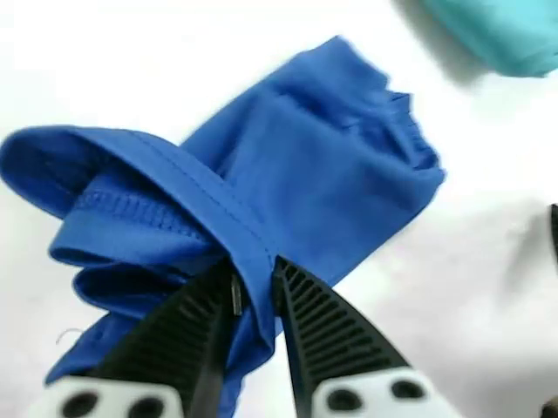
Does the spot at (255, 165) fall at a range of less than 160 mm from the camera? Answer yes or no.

No

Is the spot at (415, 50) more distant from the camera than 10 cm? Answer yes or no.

Yes

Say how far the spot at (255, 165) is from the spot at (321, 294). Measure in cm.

About 11.2 cm

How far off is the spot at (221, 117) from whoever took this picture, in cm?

About 21.0 cm

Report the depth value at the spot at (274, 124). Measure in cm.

About 20.5 cm

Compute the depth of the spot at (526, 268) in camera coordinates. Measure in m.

About 0.229 m

